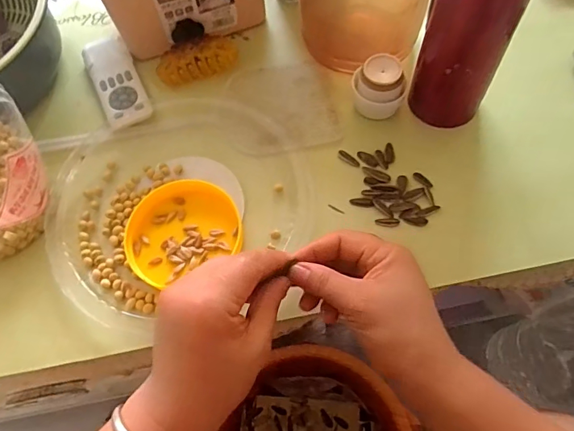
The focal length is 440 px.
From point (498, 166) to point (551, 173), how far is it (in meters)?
0.047

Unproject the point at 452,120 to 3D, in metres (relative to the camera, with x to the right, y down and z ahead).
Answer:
(0.154, -0.089, 0.406)

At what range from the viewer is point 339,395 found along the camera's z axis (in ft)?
1.933

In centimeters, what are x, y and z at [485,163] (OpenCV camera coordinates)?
(18.7, -4.9, 41.1)

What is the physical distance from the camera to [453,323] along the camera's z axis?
0.764 m

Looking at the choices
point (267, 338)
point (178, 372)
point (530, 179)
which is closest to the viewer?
point (178, 372)

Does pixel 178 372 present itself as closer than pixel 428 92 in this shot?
Yes

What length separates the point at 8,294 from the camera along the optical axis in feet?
1.248

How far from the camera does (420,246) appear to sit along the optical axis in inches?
14.75

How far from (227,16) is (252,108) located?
115mm

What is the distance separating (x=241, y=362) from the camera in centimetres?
26.1

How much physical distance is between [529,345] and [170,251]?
666 mm

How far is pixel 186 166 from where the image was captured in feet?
1.378

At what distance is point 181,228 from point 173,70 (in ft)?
0.588

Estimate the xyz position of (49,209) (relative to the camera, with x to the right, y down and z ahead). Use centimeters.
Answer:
(-21.5, -0.5, 39.5)

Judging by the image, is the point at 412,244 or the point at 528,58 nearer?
the point at 412,244

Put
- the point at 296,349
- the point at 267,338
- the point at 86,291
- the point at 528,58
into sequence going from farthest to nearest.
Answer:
the point at 296,349 → the point at 528,58 → the point at 86,291 → the point at 267,338

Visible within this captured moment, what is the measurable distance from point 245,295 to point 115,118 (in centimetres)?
27.3

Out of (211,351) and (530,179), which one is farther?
(530,179)

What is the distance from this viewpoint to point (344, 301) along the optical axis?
11.21 inches

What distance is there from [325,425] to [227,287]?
1.345ft

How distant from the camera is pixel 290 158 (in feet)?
1.358

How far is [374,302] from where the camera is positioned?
0.901ft
